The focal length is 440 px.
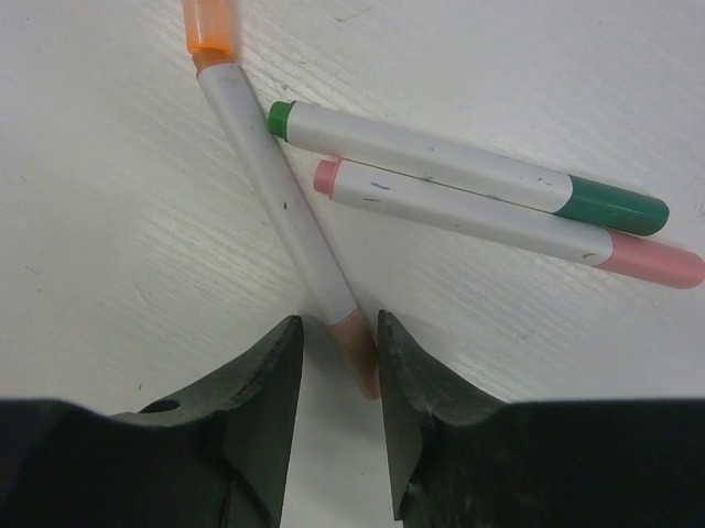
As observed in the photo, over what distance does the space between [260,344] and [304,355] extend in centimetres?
4.3

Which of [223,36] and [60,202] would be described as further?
[60,202]

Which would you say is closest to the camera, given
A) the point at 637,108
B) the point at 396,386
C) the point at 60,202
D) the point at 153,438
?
the point at 153,438

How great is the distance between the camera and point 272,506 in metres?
0.093

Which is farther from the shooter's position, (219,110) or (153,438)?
(219,110)

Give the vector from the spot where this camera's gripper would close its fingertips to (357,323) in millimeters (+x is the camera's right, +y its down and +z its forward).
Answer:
(6, 0, -3)

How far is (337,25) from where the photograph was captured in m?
0.128

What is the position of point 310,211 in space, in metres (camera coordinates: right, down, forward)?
(-0.014, -0.017, 0.138)

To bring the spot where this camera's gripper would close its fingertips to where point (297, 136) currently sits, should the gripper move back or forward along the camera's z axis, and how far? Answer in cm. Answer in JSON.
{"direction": "back", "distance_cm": 2.0}

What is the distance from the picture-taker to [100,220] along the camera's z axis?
0.149 metres

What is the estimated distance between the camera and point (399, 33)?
127mm

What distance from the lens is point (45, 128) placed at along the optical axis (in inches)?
5.63

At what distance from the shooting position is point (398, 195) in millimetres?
130

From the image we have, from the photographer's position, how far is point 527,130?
13.0cm

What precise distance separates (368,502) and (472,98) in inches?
5.84

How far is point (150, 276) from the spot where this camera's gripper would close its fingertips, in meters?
0.068

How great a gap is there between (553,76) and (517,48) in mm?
13

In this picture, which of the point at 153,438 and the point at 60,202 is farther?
the point at 60,202

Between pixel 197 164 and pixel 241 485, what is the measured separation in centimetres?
10.4

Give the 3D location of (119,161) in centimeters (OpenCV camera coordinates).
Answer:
(-7.8, -3.5, 14.3)

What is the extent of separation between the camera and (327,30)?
0.421 ft

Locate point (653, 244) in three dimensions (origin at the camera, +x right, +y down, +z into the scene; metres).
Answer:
(0.092, -0.007, 0.132)

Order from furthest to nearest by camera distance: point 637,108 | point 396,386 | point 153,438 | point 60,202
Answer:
point 60,202 → point 637,108 → point 396,386 → point 153,438

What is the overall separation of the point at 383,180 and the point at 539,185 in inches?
1.83

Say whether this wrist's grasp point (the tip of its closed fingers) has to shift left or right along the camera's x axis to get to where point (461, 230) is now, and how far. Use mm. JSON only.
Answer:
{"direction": "right", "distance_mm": 38}

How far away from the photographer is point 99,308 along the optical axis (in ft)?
0.513
